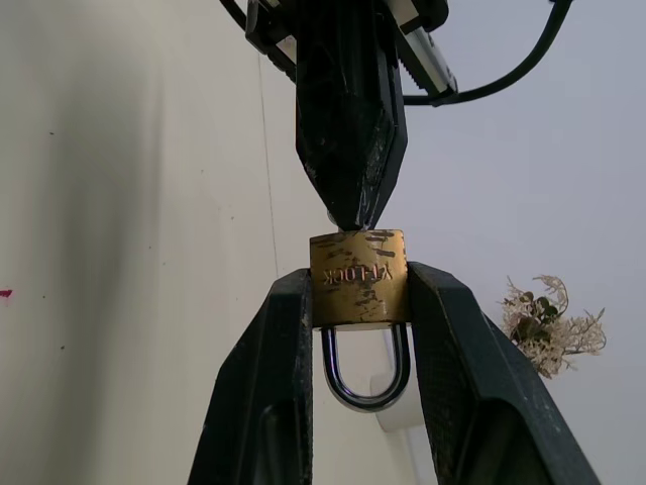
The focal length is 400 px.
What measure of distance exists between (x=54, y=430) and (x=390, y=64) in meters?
0.17

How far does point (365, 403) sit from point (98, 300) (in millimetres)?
140

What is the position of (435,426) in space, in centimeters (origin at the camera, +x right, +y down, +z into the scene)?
(2.2, 3.5, 7.4)

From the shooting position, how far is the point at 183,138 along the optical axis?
28.2 cm

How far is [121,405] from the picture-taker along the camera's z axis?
17.2 centimetres

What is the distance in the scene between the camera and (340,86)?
105mm

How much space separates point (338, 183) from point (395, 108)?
0.03 meters

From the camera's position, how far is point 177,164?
26.7 centimetres

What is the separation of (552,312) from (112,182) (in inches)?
23.28

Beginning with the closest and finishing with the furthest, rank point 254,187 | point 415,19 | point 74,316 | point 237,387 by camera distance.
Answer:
point 237,387
point 415,19
point 74,316
point 254,187

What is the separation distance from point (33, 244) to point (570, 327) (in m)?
0.62

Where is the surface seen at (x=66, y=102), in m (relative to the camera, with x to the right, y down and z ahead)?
(-0.127, -0.070, 0.199)

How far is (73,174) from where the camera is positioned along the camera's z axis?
0.622 ft

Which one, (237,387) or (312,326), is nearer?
(237,387)

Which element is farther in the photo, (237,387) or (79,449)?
(79,449)

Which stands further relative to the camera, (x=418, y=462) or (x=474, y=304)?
(x=418, y=462)

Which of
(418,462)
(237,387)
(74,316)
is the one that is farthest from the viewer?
(418,462)

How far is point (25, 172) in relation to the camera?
0.17 metres

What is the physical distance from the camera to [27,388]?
140 millimetres

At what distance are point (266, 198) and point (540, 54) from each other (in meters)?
0.27

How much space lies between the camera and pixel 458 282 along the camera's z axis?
0.272 feet

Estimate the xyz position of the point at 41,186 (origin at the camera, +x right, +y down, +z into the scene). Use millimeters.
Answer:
(-121, -24, 172)

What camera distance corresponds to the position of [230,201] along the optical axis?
12.51 inches
